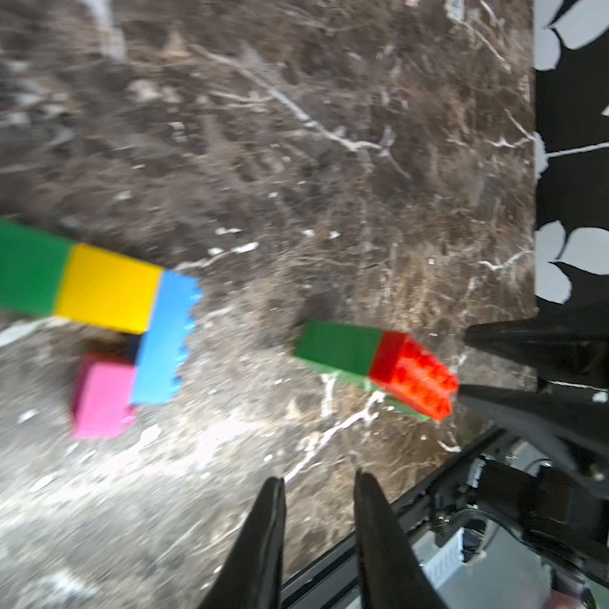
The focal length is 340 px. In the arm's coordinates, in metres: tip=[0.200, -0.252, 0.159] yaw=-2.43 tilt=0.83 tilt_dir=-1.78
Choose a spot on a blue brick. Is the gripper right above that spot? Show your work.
Blue brick: pixel (163, 353)
Going straight down, the gripper lands at: (175, 397)
Error right in the picture ≈ -0.006 m
Error up in the picture ≈ 0.022 m
Picture right, in the arm's axes = (cos(yaw), sin(yaw)) = (cos(-2.43), sin(-2.43)) = (-0.757, -0.653)
Picture up, in the arm's axes = (-sin(yaw), cos(yaw)) = (0.653, -0.757)
Move = error right * picture right + error up * picture up = -0.006 * (-0.757, -0.653) + 0.022 * (0.653, -0.757) = (0.019, -0.013) m
Target = tip + move = (0.200, -0.252) + (0.019, -0.013) = (0.219, -0.265) m
Length of the move = sqrt(0.019^2 + (-0.013)^2) = 0.023 m
Lined up (within 0.02 m)? 0.023 >= 0.02, so no
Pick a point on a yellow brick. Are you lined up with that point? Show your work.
Yellow brick: pixel (108, 286)
Going straight down, the gripper lands at: (175, 397)
Error right in the picture ≈ -0.030 m
Error up in the picture ≈ 0.055 m
Picture right, in the arm's axes = (cos(yaw), sin(yaw)) = (cos(-2.43), sin(-2.43)) = (-0.757, -0.653)
Picture up, in the arm's axes = (-sin(yaw), cos(yaw)) = (0.653, -0.757)
Move = error right * picture right + error up * picture up = -0.030 * (-0.757, -0.653) + 0.055 * (0.653, -0.757) = (0.059, -0.022) m
Target = tip + move = (0.200, -0.252) + (0.059, -0.022) = (0.259, -0.274) m
Length of the move = sqrt(0.059^2 + (-0.022)^2) = 0.063 m
Lined up (within 0.02 m)? 0.063 >= 0.02, so no
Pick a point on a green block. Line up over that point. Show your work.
Green block: pixel (0, 265)
Going straight down, the gripper lands at: (175, 397)
Error right in the picture ≈ -0.068 m
Error up in the picture ≈ 0.062 m
Picture right, in the arm's axes = (cos(yaw), sin(yaw)) = (cos(-2.43), sin(-2.43)) = (-0.757, -0.653)
Picture up, in the arm's axes = (-sin(yaw), cos(yaw)) = (0.653, -0.757)
Move = error right * picture right + error up * picture up = -0.068 * (-0.757, -0.653) + 0.062 * (0.653, -0.757) = (0.092, -0.003) m
Target = tip + move = (0.200, -0.252) + (0.092, -0.003) = (0.292, -0.255) m
Length of the move = sqrt(0.092^2 + (-0.003)^2) = 0.092 m
Lined up to begin with (within 0.02 m)? 0.092 >= 0.02, so no
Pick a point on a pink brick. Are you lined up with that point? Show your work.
Pink brick: pixel (102, 402)
Going straight down, the gripper lands at: (175, 397)
Error right in the picture ≈ -0.033 m
Error up in the picture ≈ 0.003 m
Picture right, in the arm's axes = (cos(yaw), sin(yaw)) = (cos(-2.43), sin(-2.43)) = (-0.757, -0.653)
Picture up, in the arm's axes = (-sin(yaw), cos(yaw)) = (0.653, -0.757)
Move = error right * picture right + error up * picture up = -0.033 * (-0.757, -0.653) + 0.003 * (0.653, -0.757) = (0.027, 0.019) m
Target = tip + move = (0.200, -0.252) + (0.027, 0.019) = (0.227, -0.233) m
Length of the move = sqrt(0.027^2 + 0.019^2) = 0.033 m
Lined up (within 0.02 m)? 0.033 >= 0.02, so no
